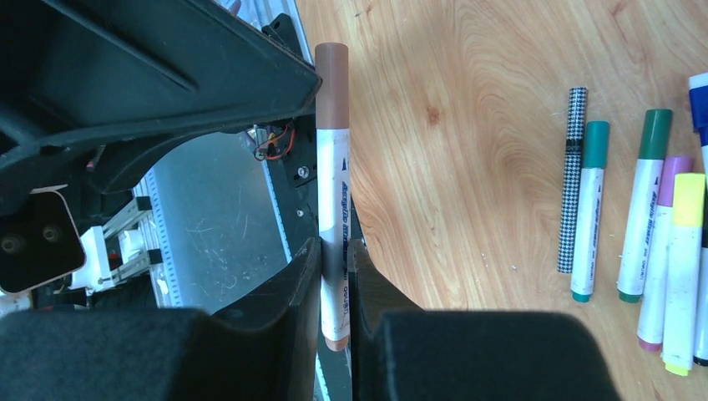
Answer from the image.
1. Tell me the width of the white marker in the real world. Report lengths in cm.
1.3
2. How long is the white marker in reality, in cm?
11.9
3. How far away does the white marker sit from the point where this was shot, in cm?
13.7
